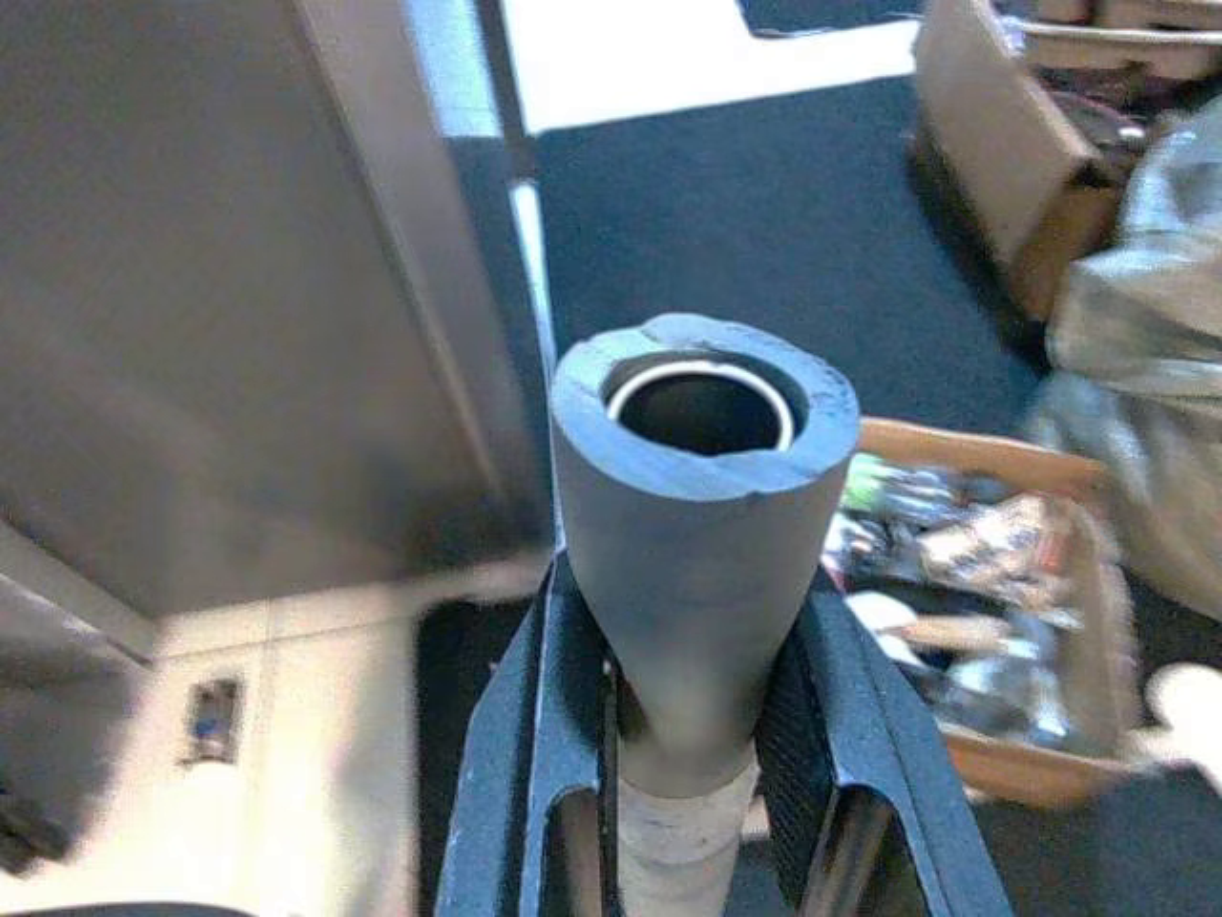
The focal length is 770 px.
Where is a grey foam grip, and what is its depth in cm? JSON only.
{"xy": [694, 549], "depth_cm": 6.3}
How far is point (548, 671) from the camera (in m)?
0.076
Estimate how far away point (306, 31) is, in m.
0.459
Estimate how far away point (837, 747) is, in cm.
6.9
